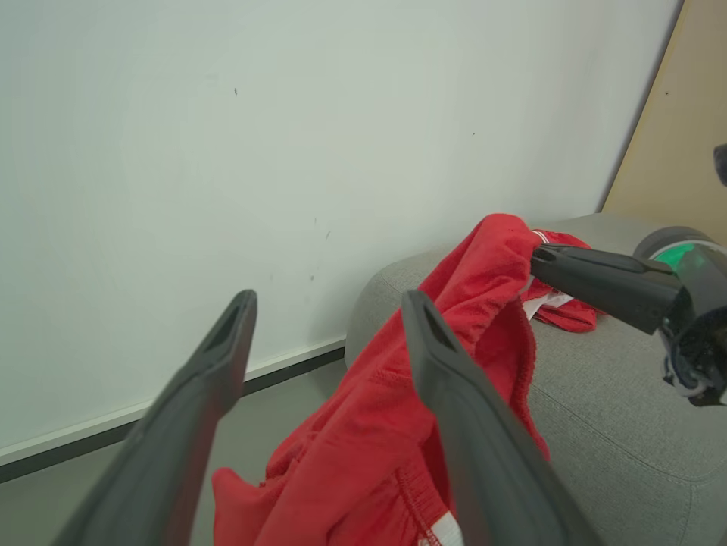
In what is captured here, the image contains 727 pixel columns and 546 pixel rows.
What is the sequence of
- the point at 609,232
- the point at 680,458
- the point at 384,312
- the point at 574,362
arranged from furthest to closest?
1. the point at 609,232
2. the point at 384,312
3. the point at 574,362
4. the point at 680,458

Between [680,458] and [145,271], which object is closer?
[680,458]

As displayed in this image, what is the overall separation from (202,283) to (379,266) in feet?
1.333

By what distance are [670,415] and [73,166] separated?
2.469ft

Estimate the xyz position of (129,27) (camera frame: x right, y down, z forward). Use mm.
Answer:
(-264, -280, 392)

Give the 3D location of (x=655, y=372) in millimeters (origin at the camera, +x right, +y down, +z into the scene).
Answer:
(361, 123, 469)

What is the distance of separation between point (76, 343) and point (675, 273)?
661 millimetres

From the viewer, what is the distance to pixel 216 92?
482 millimetres

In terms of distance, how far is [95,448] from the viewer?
1.872ft

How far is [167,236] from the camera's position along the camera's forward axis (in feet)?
1.703

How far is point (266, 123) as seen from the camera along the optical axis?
0.545 m

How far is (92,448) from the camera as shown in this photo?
1.867ft

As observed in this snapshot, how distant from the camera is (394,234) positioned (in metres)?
0.836

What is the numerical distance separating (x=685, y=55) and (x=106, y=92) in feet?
4.591

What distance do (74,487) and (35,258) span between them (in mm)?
372

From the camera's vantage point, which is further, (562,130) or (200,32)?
(562,130)

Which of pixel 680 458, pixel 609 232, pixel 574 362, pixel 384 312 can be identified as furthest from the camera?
pixel 609 232

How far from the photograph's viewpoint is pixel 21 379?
46.2 cm

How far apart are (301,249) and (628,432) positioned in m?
0.541

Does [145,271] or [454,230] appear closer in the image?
[145,271]

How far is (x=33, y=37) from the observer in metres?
0.341

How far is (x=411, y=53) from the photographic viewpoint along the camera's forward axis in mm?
650

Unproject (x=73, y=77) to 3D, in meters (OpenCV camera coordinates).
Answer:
(-0.322, -0.220, 0.377)
